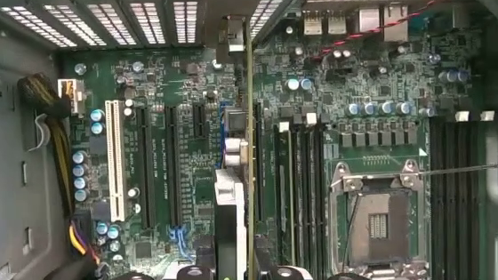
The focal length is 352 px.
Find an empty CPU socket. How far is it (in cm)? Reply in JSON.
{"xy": [379, 228], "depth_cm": 27.3}
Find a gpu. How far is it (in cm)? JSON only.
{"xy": [231, 223], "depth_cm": 13.5}
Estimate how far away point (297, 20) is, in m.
0.252
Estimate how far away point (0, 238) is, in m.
0.174
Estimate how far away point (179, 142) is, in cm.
26.2
